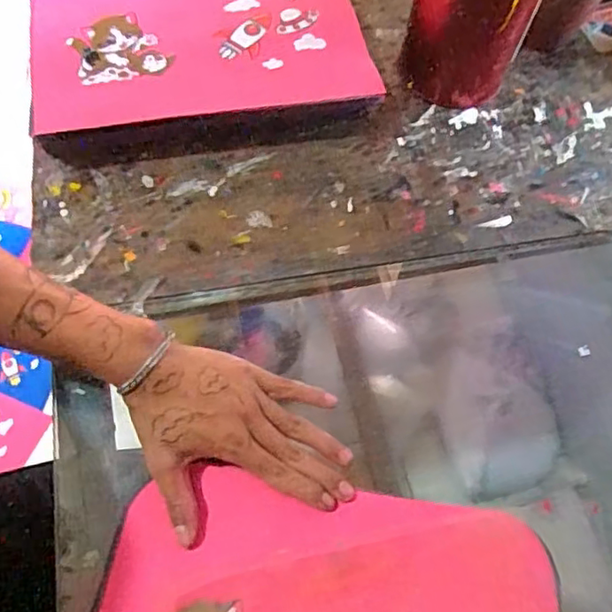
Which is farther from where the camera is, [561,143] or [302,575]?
[561,143]

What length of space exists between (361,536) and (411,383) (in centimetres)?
66.6

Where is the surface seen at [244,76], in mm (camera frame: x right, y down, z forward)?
(-57, -210, 562)

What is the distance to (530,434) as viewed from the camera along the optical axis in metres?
1.032

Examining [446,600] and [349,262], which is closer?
[446,600]

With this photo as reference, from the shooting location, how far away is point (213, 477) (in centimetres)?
42.9

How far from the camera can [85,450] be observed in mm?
451

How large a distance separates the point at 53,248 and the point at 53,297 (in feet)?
0.404

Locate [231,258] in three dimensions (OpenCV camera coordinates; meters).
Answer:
(-0.065, -0.041, 0.527)

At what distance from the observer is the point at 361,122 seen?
594 mm

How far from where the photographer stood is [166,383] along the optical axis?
423 mm

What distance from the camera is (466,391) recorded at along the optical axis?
3.512ft

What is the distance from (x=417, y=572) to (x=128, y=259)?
33.3cm

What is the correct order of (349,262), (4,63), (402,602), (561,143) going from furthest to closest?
(4,63), (561,143), (349,262), (402,602)

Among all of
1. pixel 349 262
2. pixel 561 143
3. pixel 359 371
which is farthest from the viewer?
pixel 359 371

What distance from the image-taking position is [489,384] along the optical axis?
1094 mm

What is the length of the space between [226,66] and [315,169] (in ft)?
0.414

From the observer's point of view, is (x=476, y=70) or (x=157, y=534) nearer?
(x=157, y=534)

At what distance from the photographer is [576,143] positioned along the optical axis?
595 mm

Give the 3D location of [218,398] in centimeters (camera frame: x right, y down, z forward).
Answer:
(-6.2, 6.6, 42.7)

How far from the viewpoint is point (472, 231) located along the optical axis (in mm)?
548

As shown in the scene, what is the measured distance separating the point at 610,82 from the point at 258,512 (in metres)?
0.550

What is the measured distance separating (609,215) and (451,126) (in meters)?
0.169
